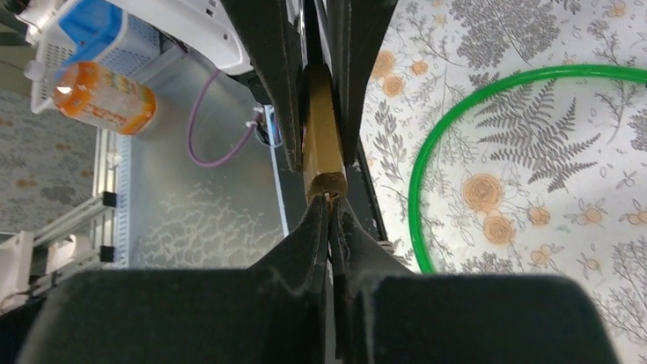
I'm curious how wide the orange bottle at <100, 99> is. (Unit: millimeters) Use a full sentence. The width across the orange bottle at <100, 99> works out to 101 millimetres.
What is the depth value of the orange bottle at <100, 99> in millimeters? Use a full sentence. Along the camera's viewing axis, the orange bottle at <100, 99> is 652 millimetres out.
